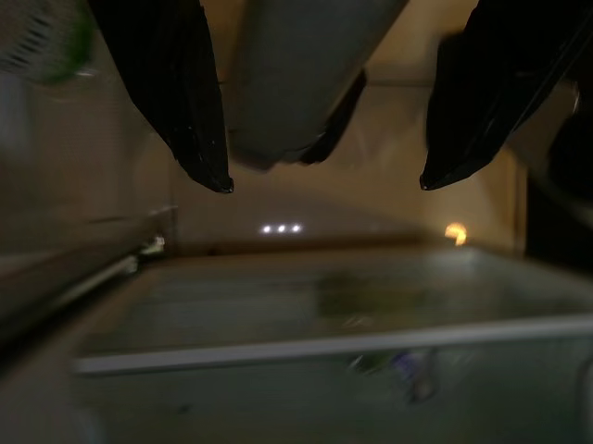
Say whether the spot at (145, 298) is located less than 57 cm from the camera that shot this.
yep
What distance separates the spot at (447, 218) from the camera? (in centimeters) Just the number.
58.2
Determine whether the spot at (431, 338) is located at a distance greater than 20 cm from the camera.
yep
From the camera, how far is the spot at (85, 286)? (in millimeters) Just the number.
303
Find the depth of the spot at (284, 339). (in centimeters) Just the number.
28.5
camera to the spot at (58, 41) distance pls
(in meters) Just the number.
0.158
